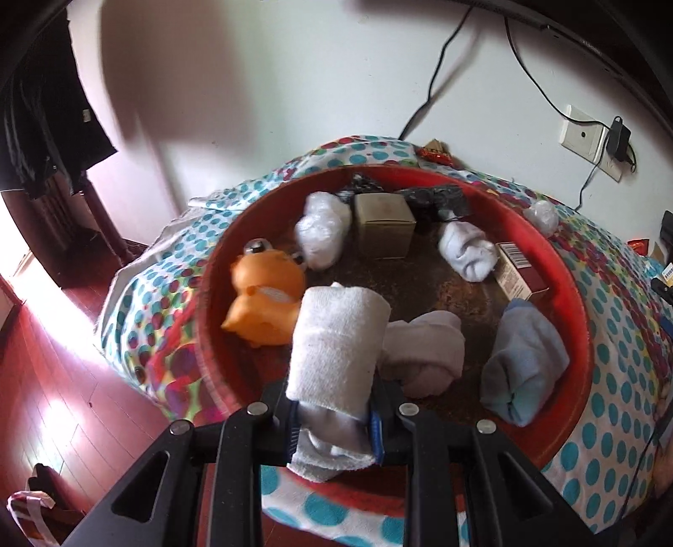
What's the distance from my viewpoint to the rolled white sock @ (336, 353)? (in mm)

It's 93 millimeters away.

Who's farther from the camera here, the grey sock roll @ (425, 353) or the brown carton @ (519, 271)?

Looks like the brown carton.

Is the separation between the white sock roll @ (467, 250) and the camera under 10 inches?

yep

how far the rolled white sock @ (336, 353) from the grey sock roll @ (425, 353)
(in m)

That's roughly 0.056 meters.

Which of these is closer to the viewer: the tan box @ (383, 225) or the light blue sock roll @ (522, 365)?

The light blue sock roll is nearer.

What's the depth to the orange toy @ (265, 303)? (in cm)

Maybe 14.2 centimeters.

